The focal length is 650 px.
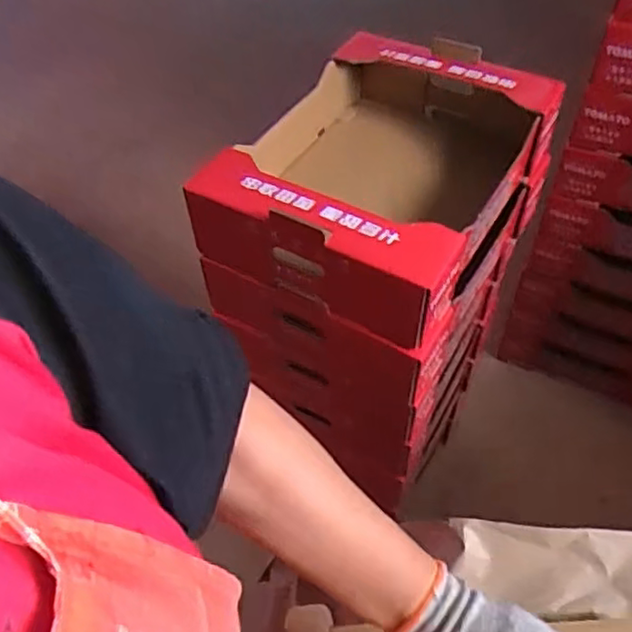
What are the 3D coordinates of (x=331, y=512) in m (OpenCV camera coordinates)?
(0.009, 0.116, 0.381)

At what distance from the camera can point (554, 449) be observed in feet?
4.915

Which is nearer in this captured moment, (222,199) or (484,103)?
(222,199)

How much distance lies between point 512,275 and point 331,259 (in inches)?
30.05

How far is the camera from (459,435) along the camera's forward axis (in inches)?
62.76

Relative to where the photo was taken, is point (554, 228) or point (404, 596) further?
point (554, 228)

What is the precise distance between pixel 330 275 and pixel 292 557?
34.2 centimetres

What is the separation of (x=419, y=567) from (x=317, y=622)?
183mm

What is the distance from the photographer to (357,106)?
0.934 meters

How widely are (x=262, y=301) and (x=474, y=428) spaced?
96.4 cm

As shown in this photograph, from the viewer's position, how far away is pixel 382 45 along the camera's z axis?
2.910ft

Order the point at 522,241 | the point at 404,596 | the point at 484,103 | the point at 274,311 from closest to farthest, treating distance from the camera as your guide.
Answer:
the point at 404,596 < the point at 274,311 < the point at 484,103 < the point at 522,241

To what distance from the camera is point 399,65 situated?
0.872 m

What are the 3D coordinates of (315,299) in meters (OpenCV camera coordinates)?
(0.000, -0.018, 0.712)

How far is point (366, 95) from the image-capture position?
92.5cm

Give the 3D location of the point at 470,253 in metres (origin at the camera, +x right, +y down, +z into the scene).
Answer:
(0.177, -0.071, 0.739)

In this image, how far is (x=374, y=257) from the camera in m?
0.635

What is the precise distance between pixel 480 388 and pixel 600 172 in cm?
61.4

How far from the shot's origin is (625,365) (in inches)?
52.43

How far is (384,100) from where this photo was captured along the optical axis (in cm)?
91.5

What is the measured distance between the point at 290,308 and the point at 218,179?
0.543 feet

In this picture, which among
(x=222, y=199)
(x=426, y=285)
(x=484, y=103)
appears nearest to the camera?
(x=426, y=285)

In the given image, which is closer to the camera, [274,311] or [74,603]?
[74,603]
